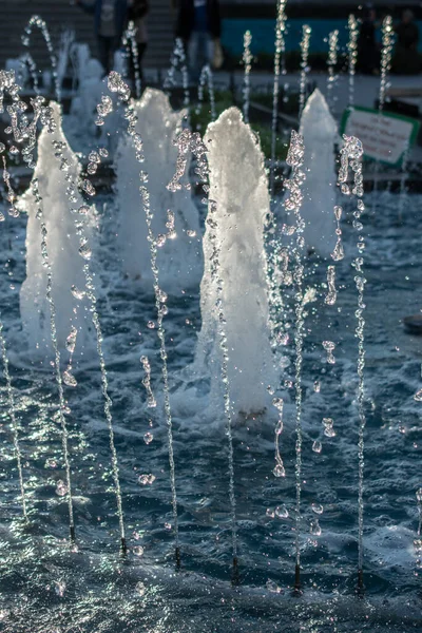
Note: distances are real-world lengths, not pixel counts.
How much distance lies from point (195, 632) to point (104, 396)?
4074mm

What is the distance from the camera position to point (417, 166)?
23.0 metres

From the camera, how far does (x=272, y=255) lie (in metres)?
17.2

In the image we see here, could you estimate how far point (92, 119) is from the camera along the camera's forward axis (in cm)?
2810

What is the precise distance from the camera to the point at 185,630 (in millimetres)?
6828

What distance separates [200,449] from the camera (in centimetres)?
1039

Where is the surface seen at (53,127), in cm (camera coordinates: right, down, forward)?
(-99, -119, 1230)

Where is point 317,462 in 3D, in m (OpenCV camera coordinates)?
(0.55, 0.76, 10.12)

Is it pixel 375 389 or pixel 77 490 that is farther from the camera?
pixel 375 389

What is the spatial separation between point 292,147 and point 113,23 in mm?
21048

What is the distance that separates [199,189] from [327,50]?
2607cm

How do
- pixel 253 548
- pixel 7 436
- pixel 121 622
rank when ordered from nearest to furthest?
pixel 121 622 → pixel 253 548 → pixel 7 436

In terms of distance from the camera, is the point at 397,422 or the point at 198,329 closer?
the point at 397,422

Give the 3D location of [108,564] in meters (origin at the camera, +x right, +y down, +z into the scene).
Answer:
(-0.40, 0.98, 7.70)

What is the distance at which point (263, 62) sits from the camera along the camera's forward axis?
43236mm

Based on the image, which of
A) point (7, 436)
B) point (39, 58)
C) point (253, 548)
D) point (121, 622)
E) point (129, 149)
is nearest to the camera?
point (121, 622)

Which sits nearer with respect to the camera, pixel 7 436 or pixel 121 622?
pixel 121 622

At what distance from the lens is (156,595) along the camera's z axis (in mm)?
7246

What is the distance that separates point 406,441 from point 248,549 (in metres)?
2.28

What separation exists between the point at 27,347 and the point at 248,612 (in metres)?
6.30

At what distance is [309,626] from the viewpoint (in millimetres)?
6885

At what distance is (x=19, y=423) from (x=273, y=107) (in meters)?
18.6

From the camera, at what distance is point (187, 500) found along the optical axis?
30.8 feet
